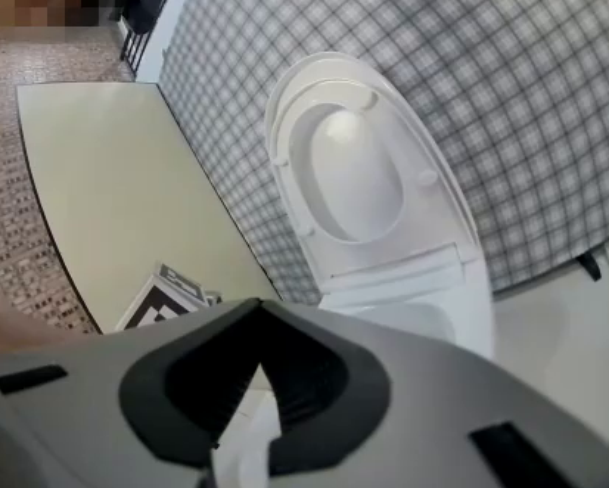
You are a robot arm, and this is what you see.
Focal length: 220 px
1. Estimate depth: pixel (x=102, y=226). I need it in centimetres. Roughly is fine. Don't use digits.
Sixty-nine centimetres
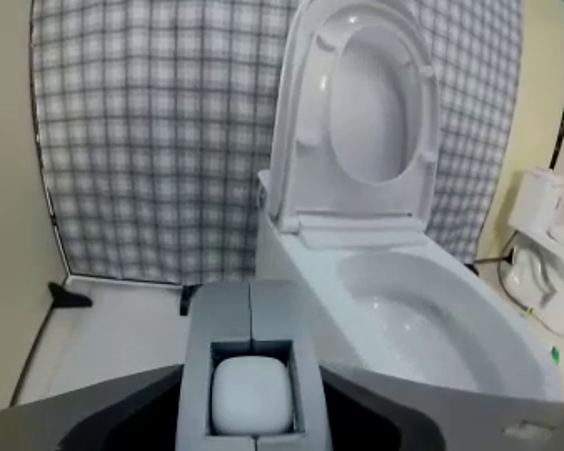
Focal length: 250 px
2. Estimate depth: pixel (x=12, y=169). I need it in centimetres. Roughly is fine. Don't use digits.
Forty-three centimetres
